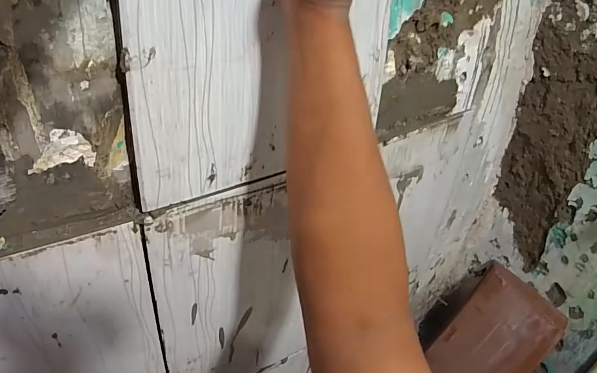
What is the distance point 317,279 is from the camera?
0.284 meters

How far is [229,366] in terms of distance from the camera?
0.495 metres

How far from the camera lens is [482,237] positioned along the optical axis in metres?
0.901

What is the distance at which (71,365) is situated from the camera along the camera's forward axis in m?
0.324

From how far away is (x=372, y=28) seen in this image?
0.342 meters

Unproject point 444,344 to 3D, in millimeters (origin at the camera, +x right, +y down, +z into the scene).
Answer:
(390, 393, 918)

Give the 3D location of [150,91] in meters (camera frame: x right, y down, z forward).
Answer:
(-0.095, -0.062, 0.242)

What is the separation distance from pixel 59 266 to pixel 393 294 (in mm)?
255

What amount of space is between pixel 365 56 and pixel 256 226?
0.621ft

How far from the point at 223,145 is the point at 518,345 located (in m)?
0.849

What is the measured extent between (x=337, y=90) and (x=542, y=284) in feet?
2.669

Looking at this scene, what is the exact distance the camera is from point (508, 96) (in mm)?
702

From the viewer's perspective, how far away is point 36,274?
0.252 metres

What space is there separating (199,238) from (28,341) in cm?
18.7

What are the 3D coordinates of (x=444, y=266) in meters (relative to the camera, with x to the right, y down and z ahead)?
(0.376, 0.200, 0.950)

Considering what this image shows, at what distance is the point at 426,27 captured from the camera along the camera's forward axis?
1.421 ft

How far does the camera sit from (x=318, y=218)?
0.272 meters

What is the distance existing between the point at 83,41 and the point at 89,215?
0.134 meters
